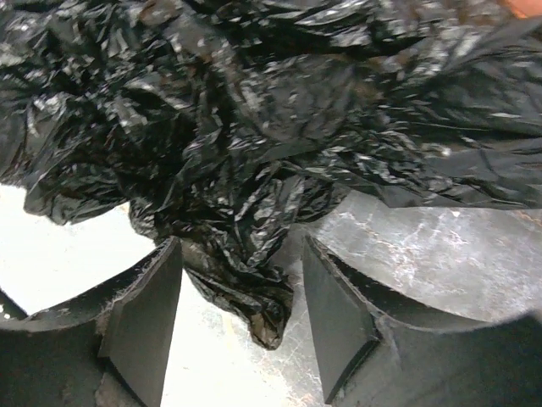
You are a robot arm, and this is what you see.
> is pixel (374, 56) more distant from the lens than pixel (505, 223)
No.
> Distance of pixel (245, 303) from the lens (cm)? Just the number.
16.0
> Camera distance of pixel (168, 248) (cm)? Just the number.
12.8
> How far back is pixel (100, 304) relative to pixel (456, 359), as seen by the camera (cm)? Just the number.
2.9
